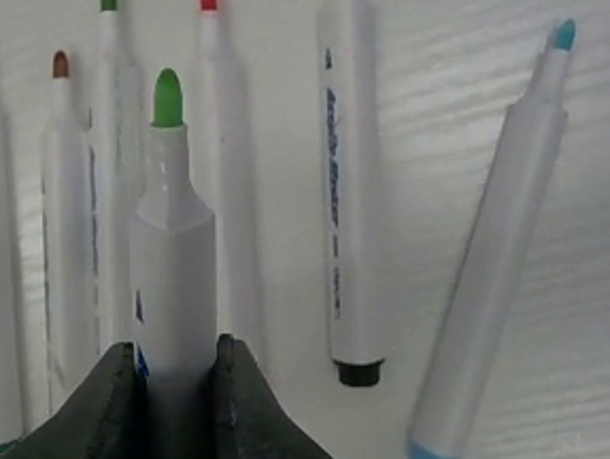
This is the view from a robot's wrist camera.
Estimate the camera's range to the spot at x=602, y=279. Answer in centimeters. Looks like 20.9 centimeters.
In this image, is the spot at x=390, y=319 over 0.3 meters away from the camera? nope
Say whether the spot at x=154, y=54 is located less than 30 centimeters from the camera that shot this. yep
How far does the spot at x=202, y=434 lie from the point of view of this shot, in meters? The depth is 0.126 meters.
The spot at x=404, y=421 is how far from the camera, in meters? About 0.212 meters.
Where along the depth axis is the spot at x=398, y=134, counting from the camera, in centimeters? It's about 20.8 centimeters away.
